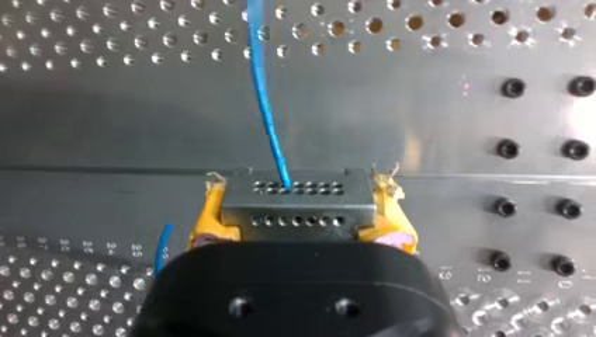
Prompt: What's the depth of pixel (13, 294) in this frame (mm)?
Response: 330 millimeters

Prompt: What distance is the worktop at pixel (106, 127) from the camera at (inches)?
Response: 11.0 inches

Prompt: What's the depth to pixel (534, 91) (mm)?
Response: 210 millimeters

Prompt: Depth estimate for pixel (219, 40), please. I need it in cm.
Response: 24.9 centimeters

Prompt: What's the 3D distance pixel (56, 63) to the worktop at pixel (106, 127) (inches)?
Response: 2.1 inches

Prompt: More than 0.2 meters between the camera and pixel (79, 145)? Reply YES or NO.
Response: YES

